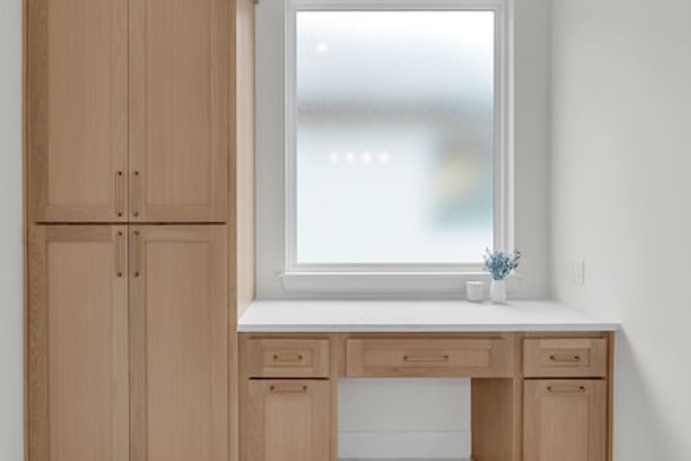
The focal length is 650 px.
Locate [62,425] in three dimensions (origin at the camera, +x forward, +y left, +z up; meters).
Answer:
(2.41, 1.07, -0.74)

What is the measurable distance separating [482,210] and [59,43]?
80.4 inches

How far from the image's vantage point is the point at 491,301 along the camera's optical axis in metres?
3.05

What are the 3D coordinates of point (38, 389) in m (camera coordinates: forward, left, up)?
(2.40, 1.16, -0.60)

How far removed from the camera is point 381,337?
2.48 metres

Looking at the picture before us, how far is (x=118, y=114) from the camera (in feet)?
7.83

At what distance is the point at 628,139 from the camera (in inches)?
94.1

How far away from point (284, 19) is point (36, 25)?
115 centimetres

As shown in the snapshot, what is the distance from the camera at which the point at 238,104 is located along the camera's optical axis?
251 cm

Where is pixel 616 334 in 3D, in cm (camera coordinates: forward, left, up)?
(248, -102, -39)

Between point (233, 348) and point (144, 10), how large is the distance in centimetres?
131

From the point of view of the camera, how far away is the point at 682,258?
6.70ft

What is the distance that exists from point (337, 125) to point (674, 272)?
66.7 inches

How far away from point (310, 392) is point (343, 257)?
907 millimetres

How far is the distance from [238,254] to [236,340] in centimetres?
33

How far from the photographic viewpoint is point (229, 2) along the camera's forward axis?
2402 millimetres

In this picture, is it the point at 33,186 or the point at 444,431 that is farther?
the point at 444,431

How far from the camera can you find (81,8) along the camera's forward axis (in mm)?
2380

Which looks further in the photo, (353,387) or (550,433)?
(353,387)

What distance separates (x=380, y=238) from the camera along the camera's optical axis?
3231 millimetres
